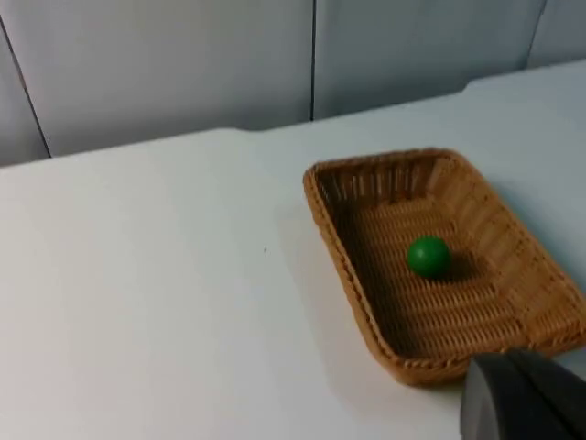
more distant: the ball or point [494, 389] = the ball
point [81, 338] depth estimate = 53.8 cm
